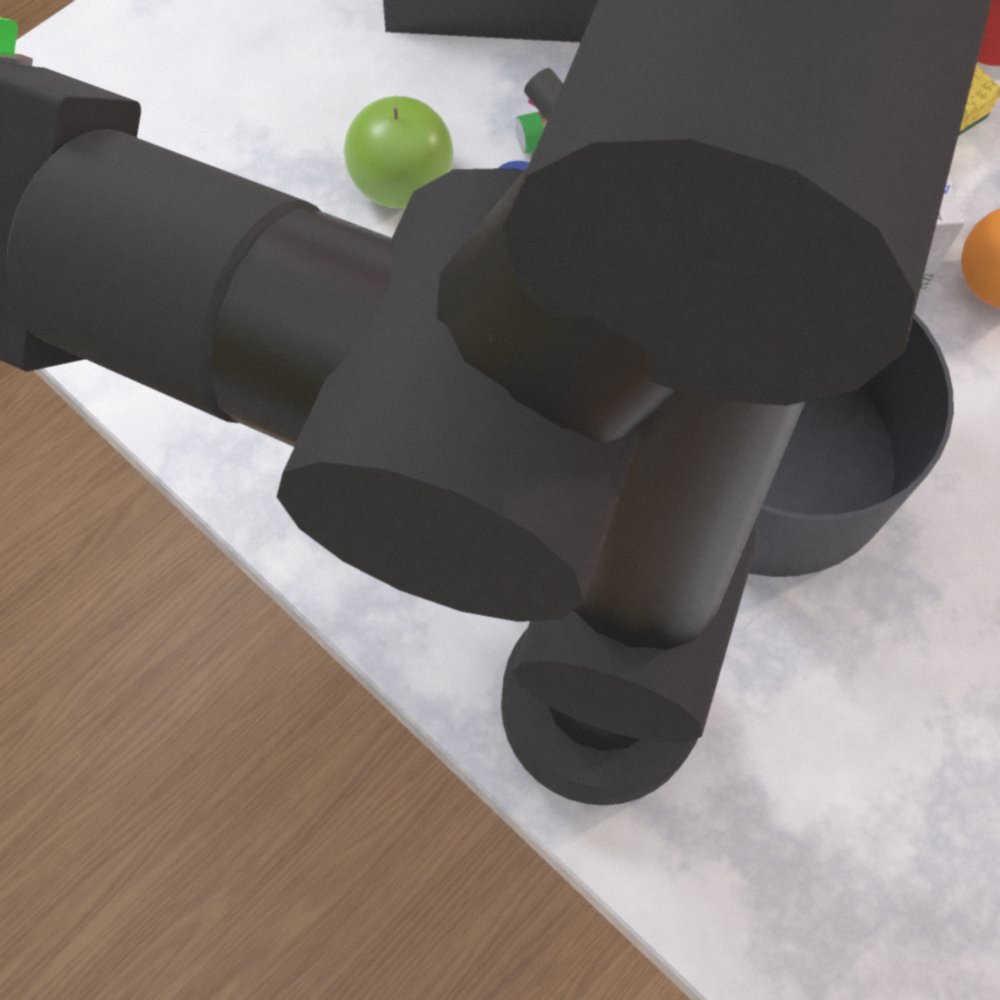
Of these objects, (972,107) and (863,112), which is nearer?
(863,112)

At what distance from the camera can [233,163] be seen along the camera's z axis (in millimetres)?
885

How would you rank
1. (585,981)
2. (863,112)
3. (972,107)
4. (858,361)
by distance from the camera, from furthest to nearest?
1. (585,981)
2. (972,107)
3. (858,361)
4. (863,112)

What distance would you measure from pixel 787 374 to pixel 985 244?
603 millimetres

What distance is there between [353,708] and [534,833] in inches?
33.15

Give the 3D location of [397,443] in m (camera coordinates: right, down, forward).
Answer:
(-0.025, -0.014, 0.301)

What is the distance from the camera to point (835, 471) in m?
0.795

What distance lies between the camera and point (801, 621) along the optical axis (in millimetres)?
758

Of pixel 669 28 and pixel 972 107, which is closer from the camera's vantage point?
pixel 669 28

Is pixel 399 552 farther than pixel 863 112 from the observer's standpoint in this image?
Yes

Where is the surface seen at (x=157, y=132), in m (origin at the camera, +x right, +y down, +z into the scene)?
(-0.244, -0.262, 0.895)

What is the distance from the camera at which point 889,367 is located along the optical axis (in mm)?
780

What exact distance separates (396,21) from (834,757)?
0.605 meters

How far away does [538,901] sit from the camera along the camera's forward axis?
56.43 inches

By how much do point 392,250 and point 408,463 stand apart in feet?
0.254

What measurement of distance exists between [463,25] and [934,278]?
0.387 m

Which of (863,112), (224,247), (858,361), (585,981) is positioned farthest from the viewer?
(585,981)

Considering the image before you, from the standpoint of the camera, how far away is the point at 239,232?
0.345 m

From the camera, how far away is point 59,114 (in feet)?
1.197

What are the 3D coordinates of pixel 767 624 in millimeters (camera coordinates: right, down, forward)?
(161, 75, 756)

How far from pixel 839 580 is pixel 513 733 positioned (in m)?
0.229

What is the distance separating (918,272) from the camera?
243 mm

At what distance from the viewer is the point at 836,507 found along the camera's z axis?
2.574ft
